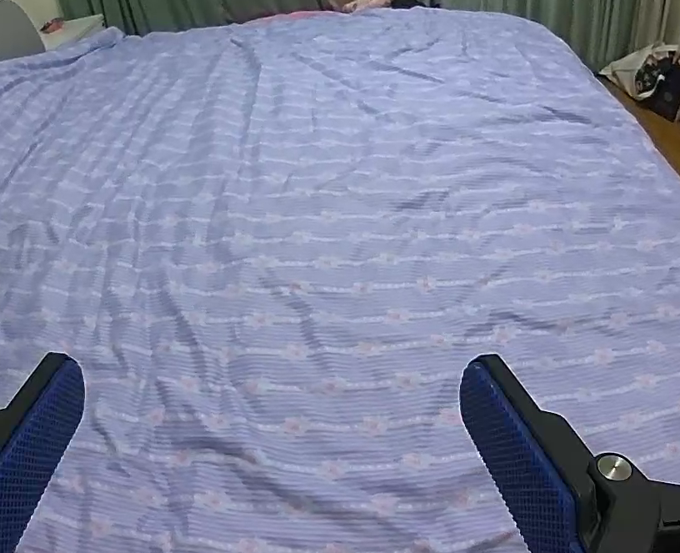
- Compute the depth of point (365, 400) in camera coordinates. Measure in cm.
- Roughly 57.2 centimetres
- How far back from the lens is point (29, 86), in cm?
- Roughly 115.3 centimetres
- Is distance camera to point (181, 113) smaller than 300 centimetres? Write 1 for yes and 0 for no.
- 1
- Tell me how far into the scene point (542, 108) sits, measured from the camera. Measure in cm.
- Roughly 103.1 centimetres
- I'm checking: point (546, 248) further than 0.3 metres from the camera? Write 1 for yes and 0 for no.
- 1
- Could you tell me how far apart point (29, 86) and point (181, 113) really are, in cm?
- Roughly 52.3 centimetres
